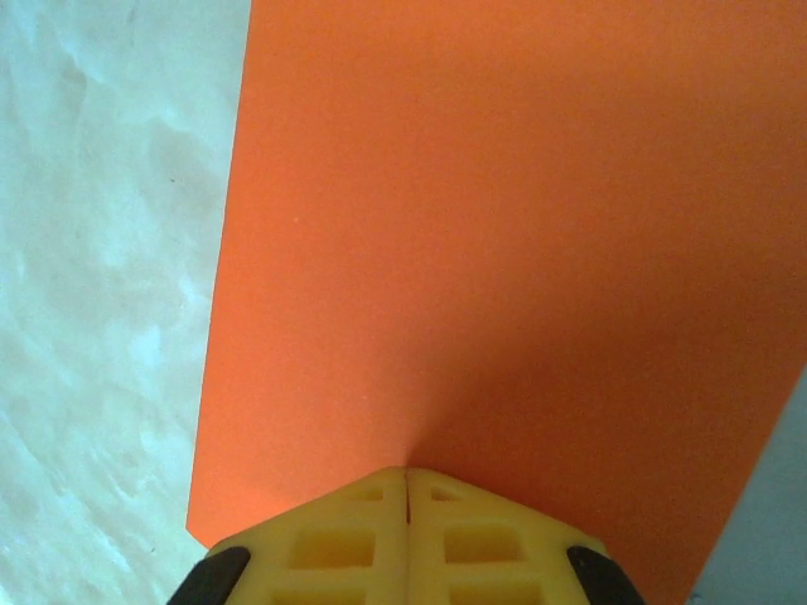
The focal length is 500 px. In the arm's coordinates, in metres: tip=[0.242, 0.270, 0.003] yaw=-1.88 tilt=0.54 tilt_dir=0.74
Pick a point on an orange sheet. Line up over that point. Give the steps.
Orange sheet: at (513, 265)
Going straight down, the gripper lands at: (407, 494)
Offset right in the image ≈ 0.018 m
Offset up in the image ≈ 0.045 m
Image right, in the arm's axes = (cos(yaw), sin(yaw)) = (cos(-1.88), sin(-1.88)) = (-0.304, -0.953)
Image up, in the arm's axes = (-sin(yaw), cos(yaw)) = (0.953, -0.304)
Move = offset right · image right + offset up · image up = 0.018 · (-0.304, -0.953) + 0.045 · (0.953, -0.304) = (0.037, -0.031) m
Target = tip + move = (0.242, 0.270) + (0.037, -0.031) = (0.279, 0.239) m
Distance to move = √(0.037² + (-0.031)²) = 0.048 m
Lined up to begin with (within 0.02 m)? 0.048 ≥ 0.02, so no
